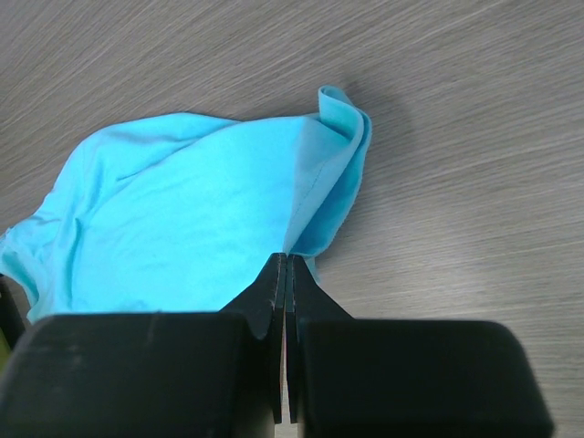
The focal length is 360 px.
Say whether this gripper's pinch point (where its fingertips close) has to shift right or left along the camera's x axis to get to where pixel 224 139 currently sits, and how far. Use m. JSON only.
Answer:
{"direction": "left", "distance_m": 0.053}

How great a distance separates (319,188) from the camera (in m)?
0.191

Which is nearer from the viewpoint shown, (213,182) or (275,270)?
(275,270)

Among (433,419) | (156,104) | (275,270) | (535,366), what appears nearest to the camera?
(433,419)

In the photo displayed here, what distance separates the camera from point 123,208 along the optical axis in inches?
14.59

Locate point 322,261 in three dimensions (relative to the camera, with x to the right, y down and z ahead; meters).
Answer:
(0.025, 0.037, 0.305)

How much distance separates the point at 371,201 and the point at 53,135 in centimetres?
38.8

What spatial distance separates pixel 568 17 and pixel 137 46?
0.337m

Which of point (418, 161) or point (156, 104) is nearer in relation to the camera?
point (418, 161)

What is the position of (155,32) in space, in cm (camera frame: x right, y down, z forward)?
(-12.6, -17.0, 32.4)

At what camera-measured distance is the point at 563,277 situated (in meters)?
0.231

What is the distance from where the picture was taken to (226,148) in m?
0.293

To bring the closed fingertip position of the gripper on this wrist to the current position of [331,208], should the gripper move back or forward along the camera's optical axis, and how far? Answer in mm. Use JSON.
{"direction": "forward", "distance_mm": 65}

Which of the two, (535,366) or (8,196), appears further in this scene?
(8,196)

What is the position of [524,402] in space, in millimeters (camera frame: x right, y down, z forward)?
(20, 16, 30)

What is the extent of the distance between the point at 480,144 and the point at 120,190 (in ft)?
1.077

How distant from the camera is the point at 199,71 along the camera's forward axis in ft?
1.027

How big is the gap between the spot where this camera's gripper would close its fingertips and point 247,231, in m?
0.161

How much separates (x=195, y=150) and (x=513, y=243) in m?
0.255

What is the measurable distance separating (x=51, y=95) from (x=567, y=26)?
48.3 centimetres

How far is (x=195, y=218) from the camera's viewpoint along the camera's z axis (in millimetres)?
330

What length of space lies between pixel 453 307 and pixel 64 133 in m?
0.446

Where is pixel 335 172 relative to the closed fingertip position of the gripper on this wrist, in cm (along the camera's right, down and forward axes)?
(2.6, -4.4, 5.1)

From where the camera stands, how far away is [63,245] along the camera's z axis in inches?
16.60

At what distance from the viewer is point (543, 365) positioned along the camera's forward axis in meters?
0.250

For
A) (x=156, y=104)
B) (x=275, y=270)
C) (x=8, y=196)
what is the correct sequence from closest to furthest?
(x=275, y=270), (x=156, y=104), (x=8, y=196)

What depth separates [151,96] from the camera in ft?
1.127
